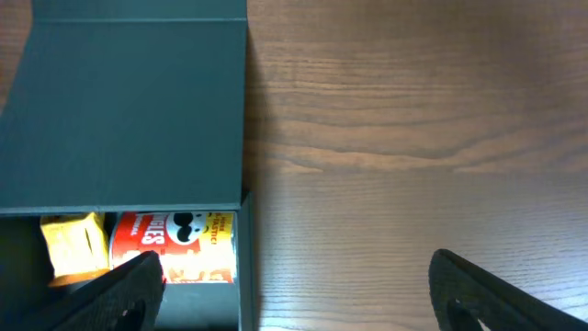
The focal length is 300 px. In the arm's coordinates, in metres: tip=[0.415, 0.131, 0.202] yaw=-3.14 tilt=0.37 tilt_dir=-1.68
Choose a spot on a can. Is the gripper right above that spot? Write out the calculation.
Can: at (188, 235)
Where the gripper would land: (283, 185)
Error right in the image ≈ -0.076 m
Error up in the image ≈ -0.032 m
Image right, in the arm's axes = (cos(yaw), sin(yaw)) = (cos(-3.14), sin(-3.14)) = (-1.000, -0.002)
Image up, in the arm's axes = (-sin(yaw), cos(yaw)) = (0.002, -1.000)
Move = error right * image right + error up * image up = -0.076 * (-1.000, -0.002) + (-0.032) * (0.002, -1.000) = (0.076, 0.032) m
Goal = tip + move = (0.415, 0.131) + (0.076, 0.032) = (0.491, 0.163) m
Length of the move = sqrt(0.076^2 + 0.032^2) = 0.082 m
Lined up (within 0.02 m)? 0.082 >= 0.02, so no
